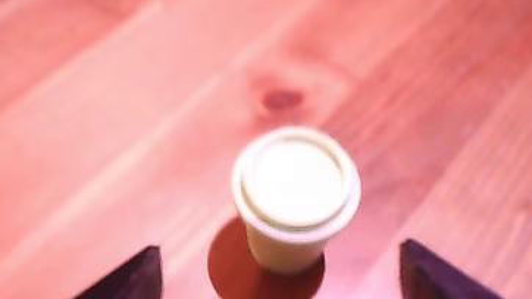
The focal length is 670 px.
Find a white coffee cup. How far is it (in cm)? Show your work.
Location: (294, 180)
Endpoints: (239, 216), (360, 177)
Span in the image = sqrt((360 - 239)^2 + (216 - 177)^2) = 127 px
Actual span: about 3.6 cm
Distance = focal length * actual span / span in the image = 670 * 3.6 / 127 = 19.0 cm
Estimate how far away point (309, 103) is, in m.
0.254
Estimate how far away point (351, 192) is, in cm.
18.8
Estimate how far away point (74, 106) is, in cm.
24.8
